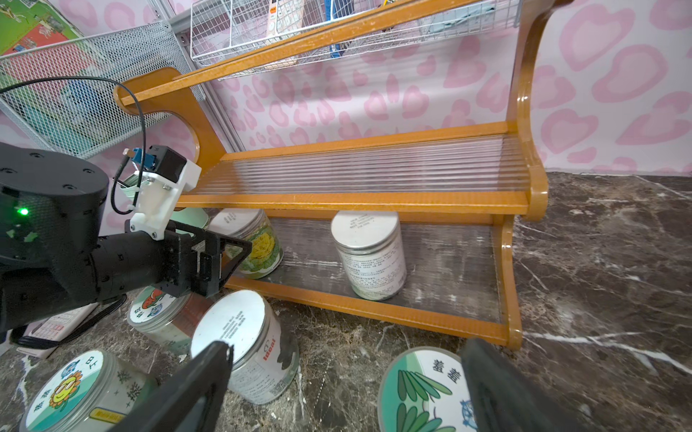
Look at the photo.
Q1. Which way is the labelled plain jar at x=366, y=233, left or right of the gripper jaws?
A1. Right.

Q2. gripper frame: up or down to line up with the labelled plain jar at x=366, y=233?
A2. Down.

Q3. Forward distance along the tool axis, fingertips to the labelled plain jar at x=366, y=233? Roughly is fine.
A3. 7 inches.

